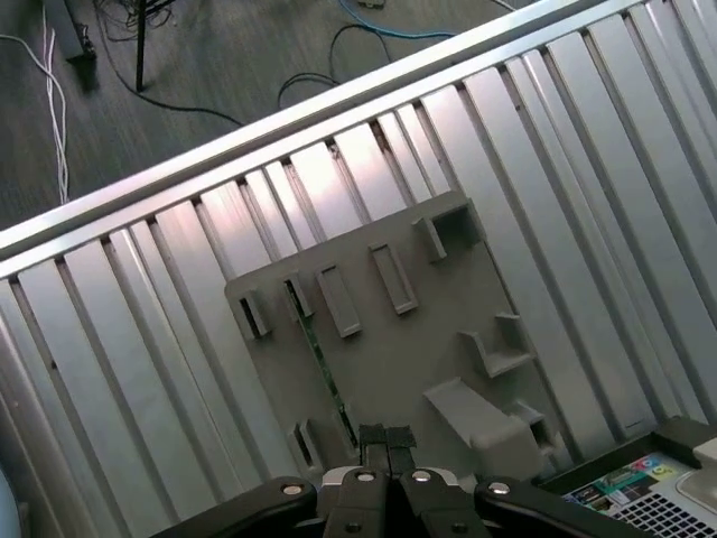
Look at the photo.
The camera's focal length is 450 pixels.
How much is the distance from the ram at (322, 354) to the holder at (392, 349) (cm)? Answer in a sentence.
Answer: The vector from the ram at (322, 354) to the holder at (392, 349) has a length of 5.6 cm.
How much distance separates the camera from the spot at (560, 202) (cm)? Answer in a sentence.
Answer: By my estimate, the spot at (560, 202) is 37.1 cm from the camera.
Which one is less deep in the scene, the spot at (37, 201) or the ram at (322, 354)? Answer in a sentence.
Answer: Between the ram at (322, 354) and the spot at (37, 201), the nearer to the camera turns out to be the ram at (322, 354).
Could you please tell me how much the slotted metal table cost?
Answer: The photo can't show how much the table cost.
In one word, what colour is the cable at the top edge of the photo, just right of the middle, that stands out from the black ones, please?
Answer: Blue
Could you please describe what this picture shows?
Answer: A black gripper is held over a grey plastic fixture with a thin green board standing in it, on a slotted metal surface, with cables on the floor beyond and part of a computer-like device at the lower right.
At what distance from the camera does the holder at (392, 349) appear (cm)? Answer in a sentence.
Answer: By my estimate, the holder at (392, 349) is 35.4 cm from the camera.
